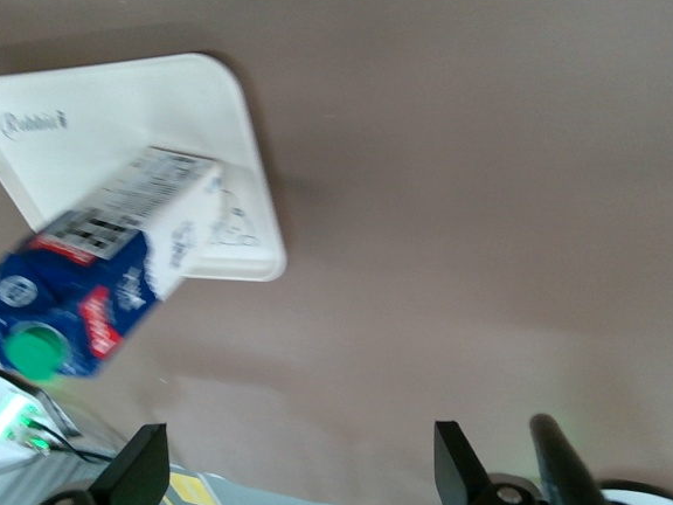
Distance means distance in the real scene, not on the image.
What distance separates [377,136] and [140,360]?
0.505m

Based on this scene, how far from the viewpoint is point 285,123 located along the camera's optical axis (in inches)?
14.27

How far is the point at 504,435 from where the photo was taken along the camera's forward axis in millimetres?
534

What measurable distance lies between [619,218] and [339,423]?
0.433 m

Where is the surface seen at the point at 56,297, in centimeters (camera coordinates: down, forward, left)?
(2.7, 26.5, 16.7)

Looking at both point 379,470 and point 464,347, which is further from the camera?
point 379,470

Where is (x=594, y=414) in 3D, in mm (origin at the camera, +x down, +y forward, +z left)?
(171, 472, -272)

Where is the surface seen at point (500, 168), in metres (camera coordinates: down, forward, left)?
(-0.062, 0.339, -0.122)

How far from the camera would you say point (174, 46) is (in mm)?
347

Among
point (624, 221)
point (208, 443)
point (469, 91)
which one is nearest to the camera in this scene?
point (469, 91)

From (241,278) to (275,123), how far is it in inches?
6.98

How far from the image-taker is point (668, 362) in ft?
1.332

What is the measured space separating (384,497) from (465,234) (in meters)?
0.532

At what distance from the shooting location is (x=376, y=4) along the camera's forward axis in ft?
0.967

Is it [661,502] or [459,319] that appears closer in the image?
[459,319]

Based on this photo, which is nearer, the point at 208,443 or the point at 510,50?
the point at 510,50

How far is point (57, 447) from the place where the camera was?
0.958 meters

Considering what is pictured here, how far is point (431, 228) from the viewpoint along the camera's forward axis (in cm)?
38.7

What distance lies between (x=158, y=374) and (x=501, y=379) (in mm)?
484

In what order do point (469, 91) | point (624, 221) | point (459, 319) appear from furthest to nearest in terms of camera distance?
1. point (459, 319)
2. point (624, 221)
3. point (469, 91)

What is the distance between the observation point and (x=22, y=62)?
39.1 cm

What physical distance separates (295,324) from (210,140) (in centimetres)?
22.5

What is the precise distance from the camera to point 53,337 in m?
0.262
